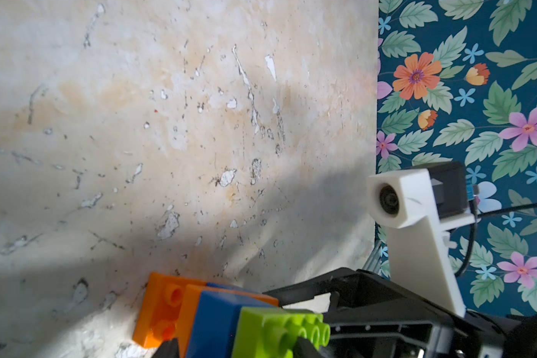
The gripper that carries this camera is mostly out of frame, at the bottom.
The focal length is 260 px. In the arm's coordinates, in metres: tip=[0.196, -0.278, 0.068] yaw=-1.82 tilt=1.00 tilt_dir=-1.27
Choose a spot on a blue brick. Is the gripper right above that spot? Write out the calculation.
Blue brick: pixel (219, 306)
Spot straight below the gripper: (166, 320)
Offset right in the image ≈ -0.006 m (measured parallel to the ground, though from here the point appears right of the landing spot)
Offset up in the image ≈ 0.017 m
Image right, in the arm's axes = (cos(yaw), sin(yaw)) = (cos(-1.82), sin(-1.82)) = (-0.247, -0.969)
Image up, in the arm's axes = (-sin(yaw), cos(yaw)) = (0.969, -0.247)
Move = offset right × image right + offset up × image up = -0.006 × (-0.247, -0.969) + 0.017 × (0.969, -0.247) = (0.018, 0.002) m
New position = tip + move = (0.196, -0.278) + (0.018, 0.002) = (0.214, -0.276) m
Length of the move = √(0.018² + 0.002²) = 0.018 m
Lined up (within 0.02 m)? 0.018 < 0.02, so yes
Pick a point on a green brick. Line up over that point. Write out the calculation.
Green brick: pixel (268, 328)
Spot straight below the gripper: (166, 320)
Offset right in the image ≈ -0.001 m
Offset up in the image ≈ 0.011 m (measured parallel to the ground, though from here the point appears below the landing spot)
Image right, in the arm's axes = (cos(yaw), sin(yaw)) = (cos(-1.82), sin(-1.82)) = (-0.247, -0.969)
Image up, in the arm's axes = (-sin(yaw), cos(yaw)) = (0.969, -0.247)
Move = offset right × image right + offset up × image up = -0.001 × (-0.247, -0.969) + 0.011 × (0.969, -0.247) = (0.011, -0.002) m
New position = tip + move = (0.196, -0.278) + (0.011, -0.002) = (0.207, -0.280) m
Length of the move = √(0.011² + (-0.002)²) = 0.011 m
Already lined up (within 0.02 m)? 0.011 < 0.02, so yes
